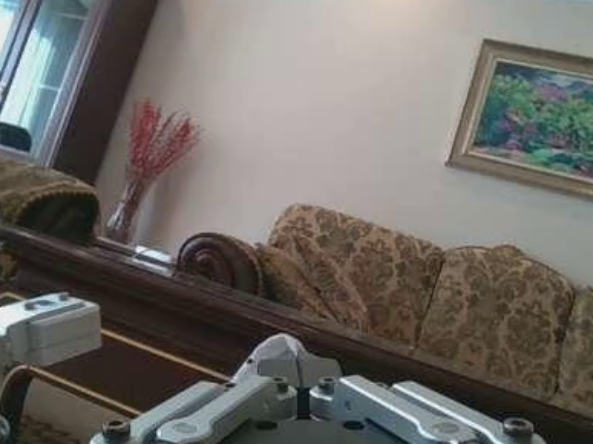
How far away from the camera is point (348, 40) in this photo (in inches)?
124.73

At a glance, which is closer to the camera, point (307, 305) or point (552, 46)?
point (307, 305)

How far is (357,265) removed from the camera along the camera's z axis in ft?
8.524

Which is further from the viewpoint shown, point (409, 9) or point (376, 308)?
point (409, 9)

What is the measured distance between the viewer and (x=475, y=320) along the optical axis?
2.467m

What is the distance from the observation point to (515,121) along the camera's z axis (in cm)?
290.5

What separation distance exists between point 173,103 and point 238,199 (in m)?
0.682

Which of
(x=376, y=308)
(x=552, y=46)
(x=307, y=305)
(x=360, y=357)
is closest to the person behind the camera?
(x=360, y=357)

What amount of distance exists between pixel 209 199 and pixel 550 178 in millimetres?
1668

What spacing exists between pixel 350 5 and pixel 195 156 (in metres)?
1.147

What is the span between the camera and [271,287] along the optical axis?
2.143m

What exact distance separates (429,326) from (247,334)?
1.811m

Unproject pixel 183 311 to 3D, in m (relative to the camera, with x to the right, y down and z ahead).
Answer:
(-0.161, 0.127, 0.845)

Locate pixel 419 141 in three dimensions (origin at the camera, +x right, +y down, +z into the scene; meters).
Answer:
(0.598, -0.395, 2.996)

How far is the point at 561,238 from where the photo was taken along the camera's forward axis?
278.0 centimetres

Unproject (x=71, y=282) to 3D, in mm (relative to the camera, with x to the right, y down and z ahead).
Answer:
(-342, 92, 894)

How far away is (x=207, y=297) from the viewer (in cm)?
82.6

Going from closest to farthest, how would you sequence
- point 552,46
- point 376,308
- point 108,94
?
1. point 376,308
2. point 552,46
3. point 108,94

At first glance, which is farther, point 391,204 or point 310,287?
point 391,204

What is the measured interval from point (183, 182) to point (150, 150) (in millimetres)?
243

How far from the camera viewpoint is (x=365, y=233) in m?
2.670

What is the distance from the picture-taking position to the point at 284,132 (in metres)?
3.148

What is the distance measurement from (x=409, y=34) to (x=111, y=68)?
1.575 meters
